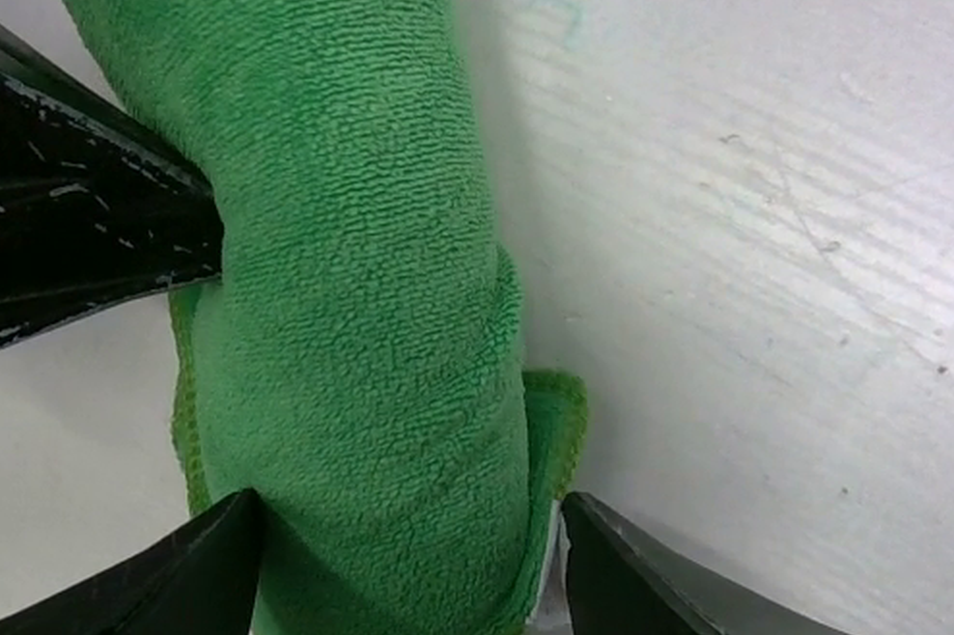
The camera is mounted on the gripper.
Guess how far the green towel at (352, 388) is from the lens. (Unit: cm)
roughly 13.2 centimetres
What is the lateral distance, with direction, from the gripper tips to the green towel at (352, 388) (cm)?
left by 1.0 centimetres
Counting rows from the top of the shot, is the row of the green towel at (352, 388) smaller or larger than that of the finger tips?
smaller
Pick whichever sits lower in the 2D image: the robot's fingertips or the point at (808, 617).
the point at (808, 617)
